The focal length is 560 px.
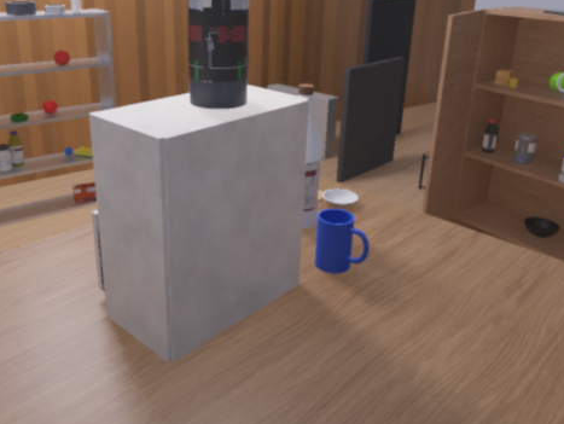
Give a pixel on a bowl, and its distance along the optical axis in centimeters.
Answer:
[339, 197], 135.6 centimeters

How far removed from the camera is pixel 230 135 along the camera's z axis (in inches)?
29.83

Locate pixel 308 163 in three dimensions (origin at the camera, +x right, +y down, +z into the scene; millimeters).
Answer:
(53, -99, 1148)

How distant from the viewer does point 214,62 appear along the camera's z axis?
77.2cm

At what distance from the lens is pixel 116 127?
723 mm

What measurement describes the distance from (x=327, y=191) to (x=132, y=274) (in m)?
0.648

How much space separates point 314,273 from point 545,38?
174.0cm

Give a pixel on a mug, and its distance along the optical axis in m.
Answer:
(337,240), 1.022 m

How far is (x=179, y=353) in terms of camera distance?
0.817 meters

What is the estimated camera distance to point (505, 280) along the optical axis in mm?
1056

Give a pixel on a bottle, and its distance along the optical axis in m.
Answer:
[217, 0], 0.737 m

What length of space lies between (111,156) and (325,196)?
67.6cm

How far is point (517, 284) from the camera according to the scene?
104.7cm

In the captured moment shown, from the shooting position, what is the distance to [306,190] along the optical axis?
1.173 meters

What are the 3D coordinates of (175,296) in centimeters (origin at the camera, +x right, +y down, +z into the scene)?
(-14.7, 11.5, 77.4)

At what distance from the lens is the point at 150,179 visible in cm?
70.6

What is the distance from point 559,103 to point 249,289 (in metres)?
1.613
